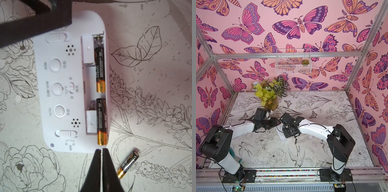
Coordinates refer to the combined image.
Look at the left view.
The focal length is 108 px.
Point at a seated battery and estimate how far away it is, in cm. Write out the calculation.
Location: (101, 122)
Endpoints: (100, 98), (102, 145)
Apparent span = √((102 - 100)² + (145 - 98)²) = 47 px
True span ≈ 4.7 cm
Depth = focal length · true span / apparent span = 108 · 4.7 / 47 = 10.8 cm
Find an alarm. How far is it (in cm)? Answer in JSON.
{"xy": [66, 79], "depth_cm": 11.1}
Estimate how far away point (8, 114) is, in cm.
18.0
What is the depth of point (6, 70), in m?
0.170
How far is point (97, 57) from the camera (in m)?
0.108
